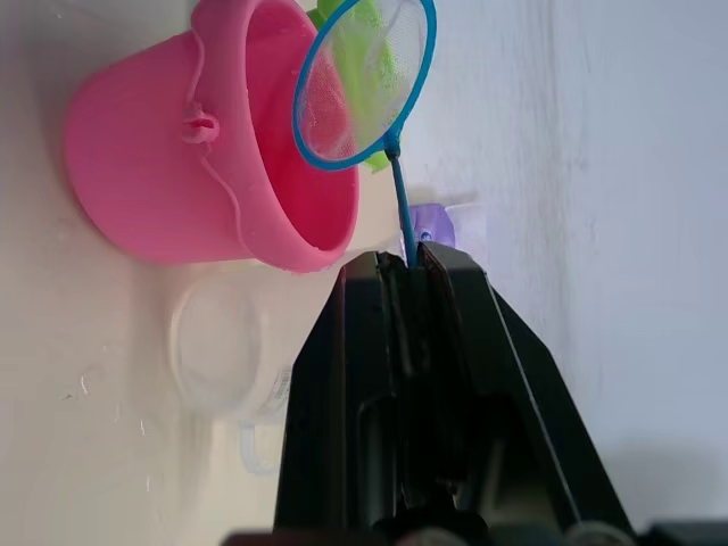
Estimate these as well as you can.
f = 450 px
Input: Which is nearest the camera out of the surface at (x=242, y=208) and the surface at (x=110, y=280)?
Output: The surface at (x=242, y=208)
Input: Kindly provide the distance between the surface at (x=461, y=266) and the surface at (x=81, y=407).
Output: About 8.0 inches
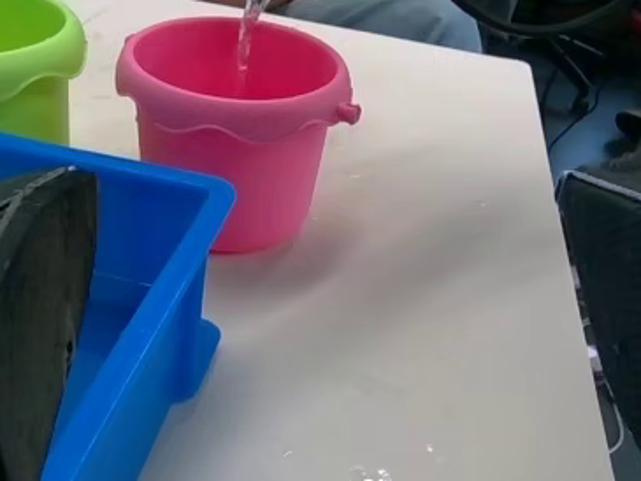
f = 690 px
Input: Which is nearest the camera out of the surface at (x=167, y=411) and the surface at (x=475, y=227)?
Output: The surface at (x=167, y=411)
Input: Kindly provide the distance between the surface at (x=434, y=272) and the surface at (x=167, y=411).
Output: About 6.4 inches
